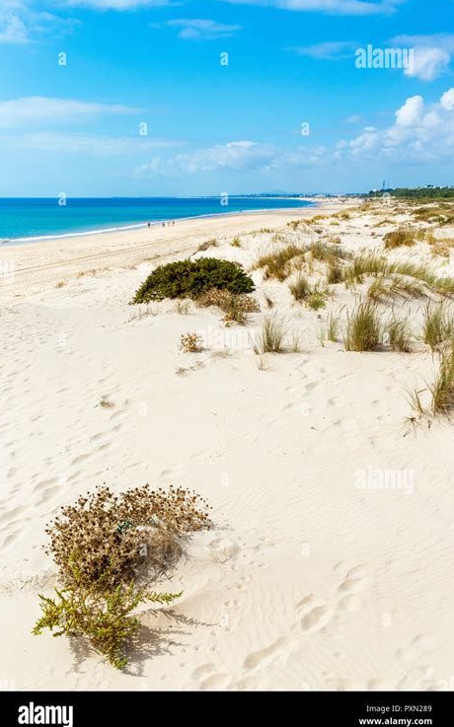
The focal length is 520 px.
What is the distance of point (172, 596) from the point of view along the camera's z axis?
3.32m

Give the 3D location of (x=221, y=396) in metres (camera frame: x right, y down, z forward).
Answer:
(-0.07, 0.41, 6.56)

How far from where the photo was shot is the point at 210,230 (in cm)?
4249

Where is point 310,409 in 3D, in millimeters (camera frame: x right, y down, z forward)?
(949, 527, 5963)

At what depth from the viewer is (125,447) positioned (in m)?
5.52

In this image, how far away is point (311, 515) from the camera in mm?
4323

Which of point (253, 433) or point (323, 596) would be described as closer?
point (323, 596)

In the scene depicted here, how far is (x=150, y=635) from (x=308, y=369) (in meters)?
4.39

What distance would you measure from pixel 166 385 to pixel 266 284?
716cm

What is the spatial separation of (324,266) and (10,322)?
7.87 m

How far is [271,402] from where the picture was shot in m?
6.25

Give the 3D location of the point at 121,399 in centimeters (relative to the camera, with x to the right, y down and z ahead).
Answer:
(-136, 47, 677)

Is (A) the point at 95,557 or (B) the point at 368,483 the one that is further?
(B) the point at 368,483

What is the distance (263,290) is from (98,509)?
961 centimetres

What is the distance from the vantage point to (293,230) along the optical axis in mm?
24670

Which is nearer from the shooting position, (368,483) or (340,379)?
(368,483)

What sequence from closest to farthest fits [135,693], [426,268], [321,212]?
[135,693]
[426,268]
[321,212]

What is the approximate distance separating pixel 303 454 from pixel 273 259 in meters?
10.8

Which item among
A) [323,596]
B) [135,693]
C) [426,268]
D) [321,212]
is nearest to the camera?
[135,693]

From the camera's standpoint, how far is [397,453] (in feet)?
16.4

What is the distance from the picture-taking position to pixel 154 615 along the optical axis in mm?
3338

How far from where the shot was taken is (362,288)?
11.5 meters

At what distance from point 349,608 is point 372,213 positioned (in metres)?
42.4
